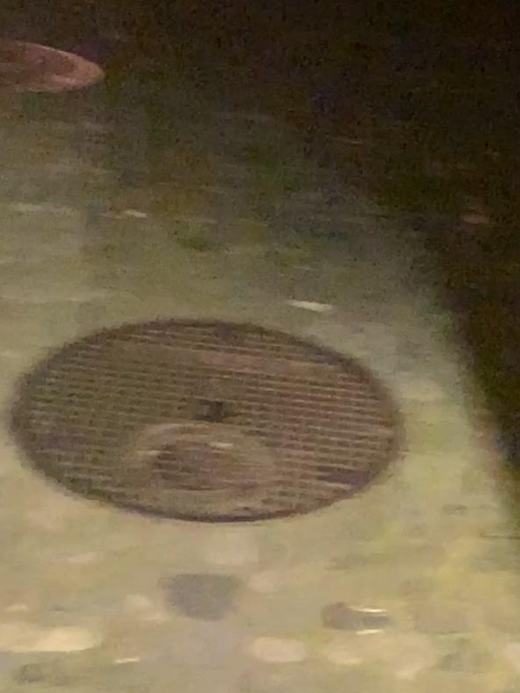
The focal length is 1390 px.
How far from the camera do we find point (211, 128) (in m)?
4.04

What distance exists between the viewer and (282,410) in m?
2.57

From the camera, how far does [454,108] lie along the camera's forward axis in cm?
452

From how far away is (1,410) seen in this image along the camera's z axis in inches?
97.4

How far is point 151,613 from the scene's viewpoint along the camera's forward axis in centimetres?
202

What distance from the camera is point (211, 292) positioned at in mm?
2997

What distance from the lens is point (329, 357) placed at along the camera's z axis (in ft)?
9.09

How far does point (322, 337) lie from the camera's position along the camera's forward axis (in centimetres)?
285

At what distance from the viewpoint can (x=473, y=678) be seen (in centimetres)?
193
